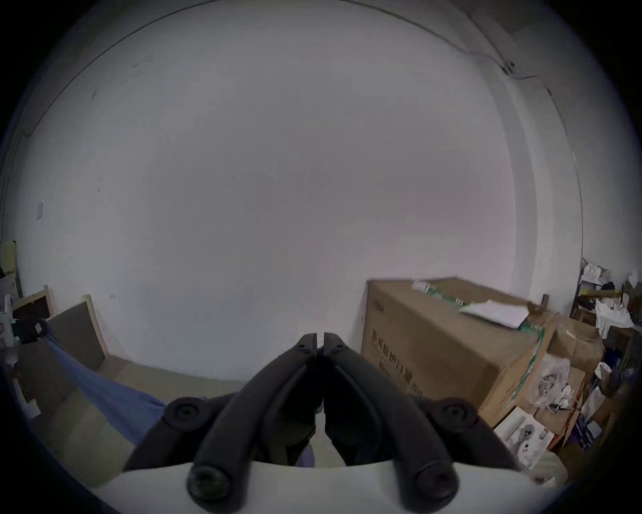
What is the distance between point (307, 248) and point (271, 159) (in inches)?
13.79

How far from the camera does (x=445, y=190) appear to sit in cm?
73.9

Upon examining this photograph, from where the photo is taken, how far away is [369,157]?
0.67m

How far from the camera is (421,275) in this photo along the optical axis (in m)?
0.79

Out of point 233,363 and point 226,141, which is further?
point 233,363

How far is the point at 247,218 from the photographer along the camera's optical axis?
63.1 cm

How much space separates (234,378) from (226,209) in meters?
0.75

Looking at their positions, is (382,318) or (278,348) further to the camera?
(278,348)

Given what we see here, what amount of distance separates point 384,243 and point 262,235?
0.47 m

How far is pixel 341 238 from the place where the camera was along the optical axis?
699mm

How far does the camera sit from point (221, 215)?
0.61m

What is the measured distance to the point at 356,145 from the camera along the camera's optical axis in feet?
2.14

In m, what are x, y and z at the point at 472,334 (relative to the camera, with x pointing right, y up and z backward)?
(0.323, -0.164, -0.298)

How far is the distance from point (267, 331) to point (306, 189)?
22.25 inches

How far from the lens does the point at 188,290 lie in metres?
0.63

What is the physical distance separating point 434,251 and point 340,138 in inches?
25.22

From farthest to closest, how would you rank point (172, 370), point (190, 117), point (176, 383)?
point (172, 370), point (176, 383), point (190, 117)

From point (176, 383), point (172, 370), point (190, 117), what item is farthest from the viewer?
point (172, 370)

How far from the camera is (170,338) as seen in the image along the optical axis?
0.63 m

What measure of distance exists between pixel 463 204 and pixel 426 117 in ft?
1.56

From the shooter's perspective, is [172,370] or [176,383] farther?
[172,370]

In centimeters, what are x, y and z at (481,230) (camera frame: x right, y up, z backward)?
(89.6, 15.3, -80.7)

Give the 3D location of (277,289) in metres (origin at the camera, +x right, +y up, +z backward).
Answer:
(-0.163, -0.118, -0.687)
